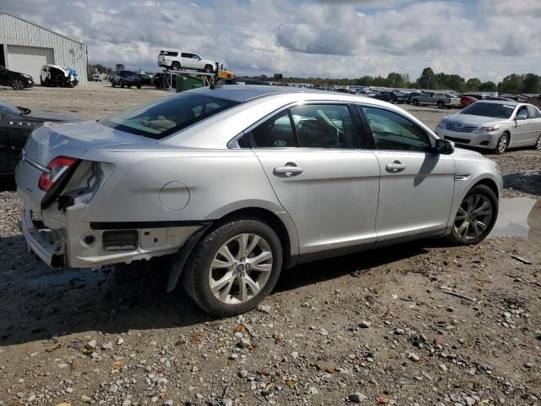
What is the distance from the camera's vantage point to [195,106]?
3902mm

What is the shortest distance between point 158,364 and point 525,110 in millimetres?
15410

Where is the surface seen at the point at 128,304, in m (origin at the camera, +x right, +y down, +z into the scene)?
(-1.11, 0.80, 3.81)

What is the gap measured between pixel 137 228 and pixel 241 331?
1077 millimetres

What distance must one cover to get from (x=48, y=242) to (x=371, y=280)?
279 centimetres

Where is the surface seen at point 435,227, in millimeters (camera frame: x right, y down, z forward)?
(1685, 254, 4965)

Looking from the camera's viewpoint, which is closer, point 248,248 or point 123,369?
point 123,369

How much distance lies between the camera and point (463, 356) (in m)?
3.38

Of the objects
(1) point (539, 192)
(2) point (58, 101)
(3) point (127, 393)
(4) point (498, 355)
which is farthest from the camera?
(2) point (58, 101)

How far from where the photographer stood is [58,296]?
3.90m

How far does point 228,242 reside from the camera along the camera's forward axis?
11.4 feet

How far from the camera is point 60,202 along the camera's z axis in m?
3.13

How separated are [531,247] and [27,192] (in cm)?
539

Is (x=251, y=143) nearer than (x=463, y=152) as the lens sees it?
Yes

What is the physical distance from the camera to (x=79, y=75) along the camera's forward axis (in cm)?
4906

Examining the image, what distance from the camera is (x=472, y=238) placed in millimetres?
5547

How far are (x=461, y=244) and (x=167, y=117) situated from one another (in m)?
3.62

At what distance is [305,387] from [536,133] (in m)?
15.2

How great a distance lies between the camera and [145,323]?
358 cm

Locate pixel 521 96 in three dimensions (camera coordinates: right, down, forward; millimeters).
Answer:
(27695, -11683, 53625)

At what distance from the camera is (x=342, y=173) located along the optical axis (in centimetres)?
402

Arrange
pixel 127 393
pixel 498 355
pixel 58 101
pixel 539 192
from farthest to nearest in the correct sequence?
pixel 58 101, pixel 539 192, pixel 498 355, pixel 127 393
